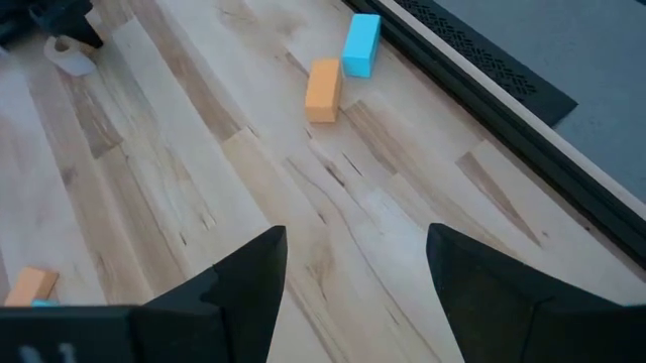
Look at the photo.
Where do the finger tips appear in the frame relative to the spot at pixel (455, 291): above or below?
above

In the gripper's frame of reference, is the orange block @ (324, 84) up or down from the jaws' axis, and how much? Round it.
3 cm up

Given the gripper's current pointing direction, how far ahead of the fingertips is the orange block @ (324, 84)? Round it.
25 cm

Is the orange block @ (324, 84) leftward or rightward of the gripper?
left

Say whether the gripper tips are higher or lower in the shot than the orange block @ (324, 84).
lower

